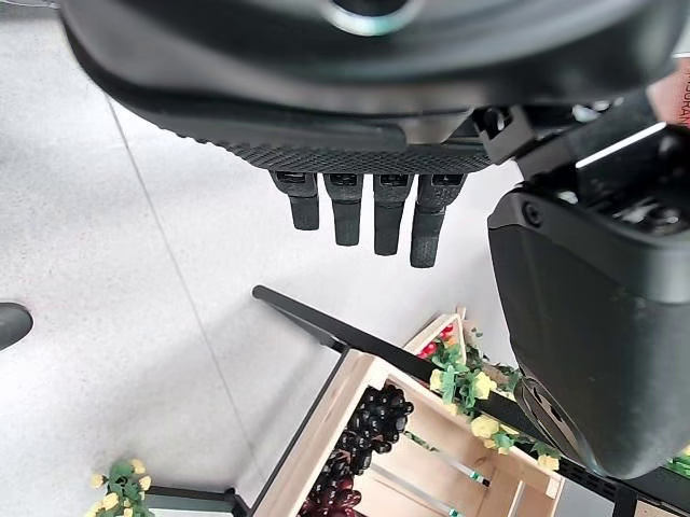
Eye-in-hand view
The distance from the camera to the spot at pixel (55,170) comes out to 0.458 meters.
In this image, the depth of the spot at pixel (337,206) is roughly 0.157 meters.
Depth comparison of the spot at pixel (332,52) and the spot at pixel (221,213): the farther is the spot at pixel (221,213).
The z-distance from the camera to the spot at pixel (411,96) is 0.049 meters.
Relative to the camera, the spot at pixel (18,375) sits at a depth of 0.469 meters.
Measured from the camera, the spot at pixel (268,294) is 0.712 meters away.
